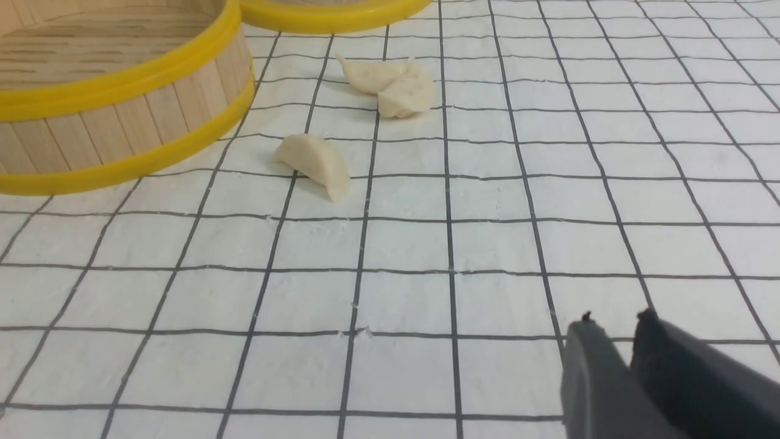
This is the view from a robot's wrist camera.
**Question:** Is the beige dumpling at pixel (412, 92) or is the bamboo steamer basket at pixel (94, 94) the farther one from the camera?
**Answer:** beige dumpling

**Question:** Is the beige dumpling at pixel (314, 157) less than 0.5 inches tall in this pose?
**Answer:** No.

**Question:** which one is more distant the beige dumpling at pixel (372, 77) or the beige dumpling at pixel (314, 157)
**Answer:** beige dumpling at pixel (372, 77)

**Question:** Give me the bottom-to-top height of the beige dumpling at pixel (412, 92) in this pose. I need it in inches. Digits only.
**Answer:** 0.8

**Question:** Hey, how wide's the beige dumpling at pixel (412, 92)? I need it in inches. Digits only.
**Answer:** 1.2

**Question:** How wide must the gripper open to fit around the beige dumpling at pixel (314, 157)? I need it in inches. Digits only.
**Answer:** 1.0

